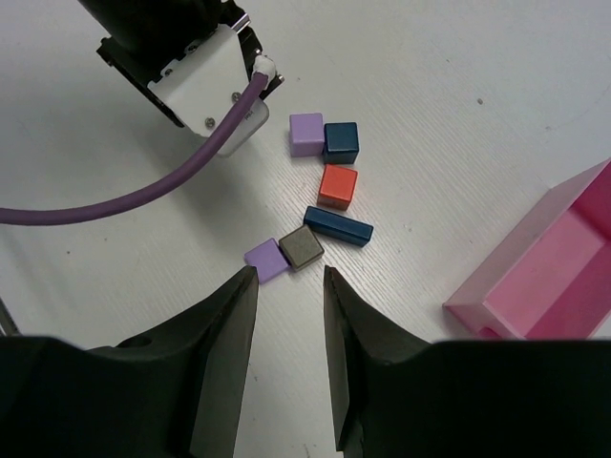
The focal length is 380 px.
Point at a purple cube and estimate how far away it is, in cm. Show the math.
Location: (306, 126)
Edges: (306, 113), (308, 155)
Apparent span = √((308 − 306)² + (155 − 113)²) = 42 px
Physical span ≈ 3.8 cm
Depth = focal length × physical span / apparent span = 380 × 3.8 / 42 = 34.4 cm
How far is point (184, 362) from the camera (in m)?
0.063
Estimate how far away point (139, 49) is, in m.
0.233
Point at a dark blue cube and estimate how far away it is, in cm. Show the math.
Location: (340, 134)
Edges: (325, 143), (358, 143)
Apparent span = 358 − 325 = 33 px
Physical span ≈ 3.0 cm
Depth = focal length × physical span / apparent span = 380 × 3.0 / 33 = 34.5 cm
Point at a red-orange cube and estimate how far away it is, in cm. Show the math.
Location: (338, 183)
Edges: (332, 207), (342, 167)
Apparent span = √((342 − 332)² + (207 − 167)²) = 41 px
Physical span ≈ 3.8 cm
Depth = focal length × physical span / apparent span = 380 × 3.8 / 41 = 35.2 cm
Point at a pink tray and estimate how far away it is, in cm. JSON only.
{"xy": [541, 286], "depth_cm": 34.2}
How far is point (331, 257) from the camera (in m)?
0.343
